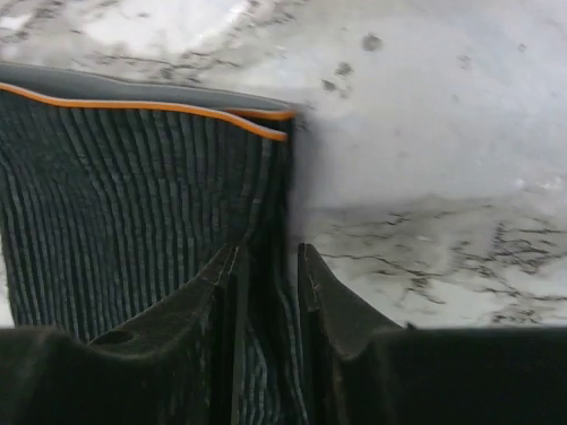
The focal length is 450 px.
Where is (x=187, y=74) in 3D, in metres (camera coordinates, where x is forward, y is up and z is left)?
(0.166, 0.052, 0.036)

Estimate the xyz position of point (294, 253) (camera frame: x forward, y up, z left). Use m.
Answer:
(0.180, -0.017, -0.005)

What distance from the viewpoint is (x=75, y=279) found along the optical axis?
224 millimetres

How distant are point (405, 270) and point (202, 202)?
84 mm

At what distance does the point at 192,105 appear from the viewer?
0.160 meters

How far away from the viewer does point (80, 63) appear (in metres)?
0.181

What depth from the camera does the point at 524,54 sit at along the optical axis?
12.4cm

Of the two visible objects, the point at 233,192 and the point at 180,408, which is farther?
the point at 233,192

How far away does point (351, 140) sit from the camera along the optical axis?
0.501ft

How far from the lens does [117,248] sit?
20.7 cm

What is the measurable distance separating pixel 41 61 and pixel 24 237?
88mm

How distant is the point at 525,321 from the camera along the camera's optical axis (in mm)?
156

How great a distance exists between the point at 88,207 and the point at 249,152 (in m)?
0.088

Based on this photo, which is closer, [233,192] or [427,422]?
[427,422]

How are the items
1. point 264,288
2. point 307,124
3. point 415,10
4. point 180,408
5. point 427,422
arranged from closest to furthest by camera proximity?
point 427,422 < point 180,408 < point 415,10 < point 307,124 < point 264,288

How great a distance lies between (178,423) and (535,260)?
0.131 m

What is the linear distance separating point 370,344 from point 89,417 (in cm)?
2.7

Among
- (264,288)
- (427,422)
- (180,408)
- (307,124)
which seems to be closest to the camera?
(427,422)

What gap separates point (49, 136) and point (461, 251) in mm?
168

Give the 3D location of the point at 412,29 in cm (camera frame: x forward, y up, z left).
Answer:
(13.2, 5.6, -3.9)

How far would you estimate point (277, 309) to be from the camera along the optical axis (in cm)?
18.5

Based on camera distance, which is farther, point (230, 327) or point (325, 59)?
point (325, 59)

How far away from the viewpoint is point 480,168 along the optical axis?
141mm
